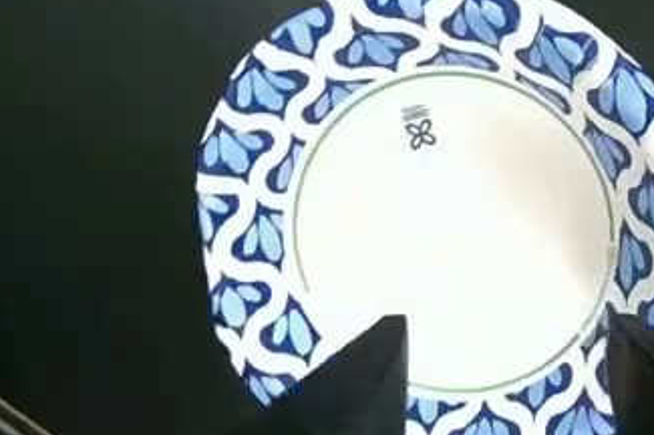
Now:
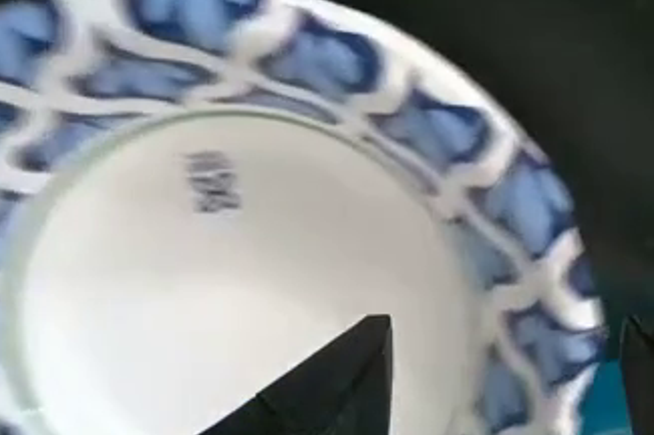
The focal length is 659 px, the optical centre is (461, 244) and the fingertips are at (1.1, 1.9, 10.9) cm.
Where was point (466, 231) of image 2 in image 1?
[595, 135]
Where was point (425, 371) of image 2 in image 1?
[582, 257]
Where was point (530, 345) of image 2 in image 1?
[646, 213]
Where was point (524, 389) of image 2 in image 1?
[646, 248]
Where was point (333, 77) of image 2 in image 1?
[489, 25]
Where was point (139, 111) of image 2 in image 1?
[371, 77]
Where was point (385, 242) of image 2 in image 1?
[539, 158]
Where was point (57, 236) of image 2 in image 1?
[322, 172]
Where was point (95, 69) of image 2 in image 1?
[348, 43]
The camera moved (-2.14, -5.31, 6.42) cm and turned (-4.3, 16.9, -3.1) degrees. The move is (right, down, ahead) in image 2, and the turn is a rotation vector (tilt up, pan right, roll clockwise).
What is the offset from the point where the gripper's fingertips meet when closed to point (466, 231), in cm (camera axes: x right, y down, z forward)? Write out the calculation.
In image 1: (595, 135)
Lens distortion: small
Without the rotation = (595, 135) rotated by (4.3, -16.9, 3.1) degrees = (406, 88)
Disparity in y = 88 - 231 = -143 px
Pixels from centre = 88 - 244 = -156 px
Depth = (focal length · move down - pixels from centre · move ahead) / disparity = (659 · (-5.31) - (-156) · 6.42) / (-143) = (-3499.29 - (-1001.52)) / (-143) = -2497.77 / (-143) = 17.5 cm
Right of the camera = (x - centre x) · depth / focal length = (466 - 461) · 17.5 / 659 = 0.1 cm
Down from the camera = (y - centre y) · depth / focal length = (231 - 244) · 17.5 / 659 = -0.3 cm
From the fingertips = (right, down, depth) - fingertips = (0.1, -0.3, 17.5) - (1.1, 1.9, 10.9) = (-1.0, -2.2, 6.6) cm
Between the fingers? no
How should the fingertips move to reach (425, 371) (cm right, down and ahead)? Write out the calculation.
In image 1: (582, 257)
Lens distortion: small
Without the rotation = (582, 257) rotated by (4.3, -16.9, 3.1) degrees = (386, 208)
Disparity in y = 208 - 371 = -163 px
Pixels from centre = 208 - 244 = -36 px
Depth = (focal length · move down - pixels from centre · move ahead) / disparity = (659 · (-5.31) - (-36) · 6.42) / (-163) = (-3499.29 - (-231.12)) / (-163) = -3268.17 / (-163) = 20.1 cm
Right of the camera = (x - centre x) · depth / focal length = (425 - 461) · 20.1 / 659 = -1.1 cm
Down from the camera = (y - centre y) · depth / focal length = (371 - 244) · 20.1 / 659 = 3.9 cm
From the fingertips = (right, down, depth) - fingertips = (-1.1, 3.9, 20.1) - (1.1, 1.9, 10.9) = (-2.2, 2.0, 9.2) cm
Between the fingers? no
